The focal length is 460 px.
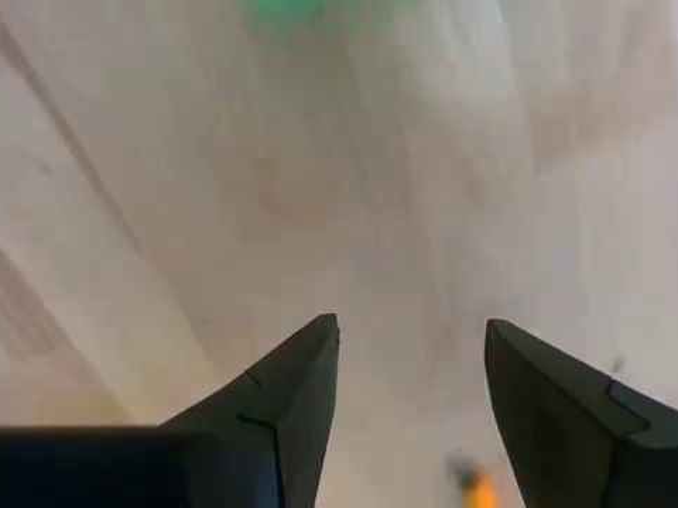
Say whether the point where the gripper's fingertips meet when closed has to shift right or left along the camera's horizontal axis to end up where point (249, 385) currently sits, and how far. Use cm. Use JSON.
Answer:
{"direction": "left", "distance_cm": 3.3}

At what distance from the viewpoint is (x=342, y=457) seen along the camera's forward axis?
0.200 meters

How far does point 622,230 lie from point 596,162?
0.090 feet

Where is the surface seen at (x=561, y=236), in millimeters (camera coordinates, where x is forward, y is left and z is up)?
(158, -79, 6)

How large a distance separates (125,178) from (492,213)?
126mm

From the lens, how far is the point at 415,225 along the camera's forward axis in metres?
0.160

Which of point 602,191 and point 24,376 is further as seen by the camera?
point 24,376

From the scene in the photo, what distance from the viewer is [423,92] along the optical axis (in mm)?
144

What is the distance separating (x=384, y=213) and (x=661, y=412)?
0.109 meters

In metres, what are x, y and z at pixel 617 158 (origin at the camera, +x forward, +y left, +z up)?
(0.146, -0.094, 0.032)

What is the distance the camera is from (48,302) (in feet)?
0.592

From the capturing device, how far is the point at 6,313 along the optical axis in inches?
7.22

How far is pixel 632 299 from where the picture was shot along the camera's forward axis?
164mm

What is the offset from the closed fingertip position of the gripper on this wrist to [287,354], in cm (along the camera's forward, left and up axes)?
(-2.5, 2.8, 0.1)

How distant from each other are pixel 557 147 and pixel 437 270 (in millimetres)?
58

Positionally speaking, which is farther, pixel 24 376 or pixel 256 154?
pixel 24 376

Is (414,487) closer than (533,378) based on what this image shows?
No

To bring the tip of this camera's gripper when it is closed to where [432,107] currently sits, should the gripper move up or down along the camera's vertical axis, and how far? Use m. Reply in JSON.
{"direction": "up", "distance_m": 0.066}

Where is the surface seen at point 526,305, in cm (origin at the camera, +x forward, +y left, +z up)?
(16.8, -7.1, -2.0)

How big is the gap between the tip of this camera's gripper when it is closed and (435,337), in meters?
0.072

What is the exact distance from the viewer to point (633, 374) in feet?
0.578

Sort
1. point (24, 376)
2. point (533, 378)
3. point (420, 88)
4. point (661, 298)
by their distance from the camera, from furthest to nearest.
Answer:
point (24, 376) → point (661, 298) → point (420, 88) → point (533, 378)

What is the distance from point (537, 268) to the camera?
0.163 metres

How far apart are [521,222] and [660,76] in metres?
0.062

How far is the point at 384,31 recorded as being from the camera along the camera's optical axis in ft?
0.453

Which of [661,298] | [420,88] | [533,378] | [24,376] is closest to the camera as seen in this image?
[533,378]

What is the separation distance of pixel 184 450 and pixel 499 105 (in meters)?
0.140
